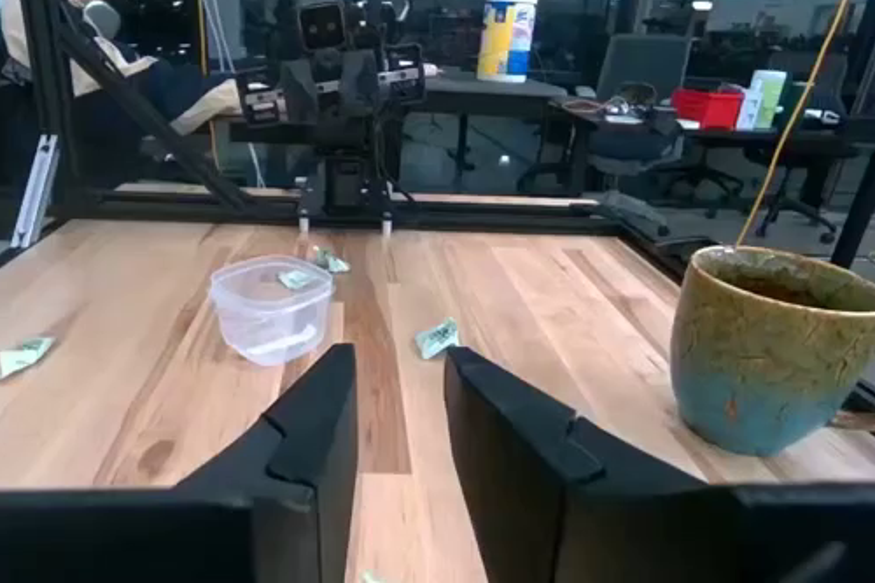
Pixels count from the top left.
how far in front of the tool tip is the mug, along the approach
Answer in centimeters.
18.4
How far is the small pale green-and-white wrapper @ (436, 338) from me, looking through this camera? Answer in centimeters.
47.3
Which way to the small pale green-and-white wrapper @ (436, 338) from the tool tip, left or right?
right
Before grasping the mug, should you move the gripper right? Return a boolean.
true
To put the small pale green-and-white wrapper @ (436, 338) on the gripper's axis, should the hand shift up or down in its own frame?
down
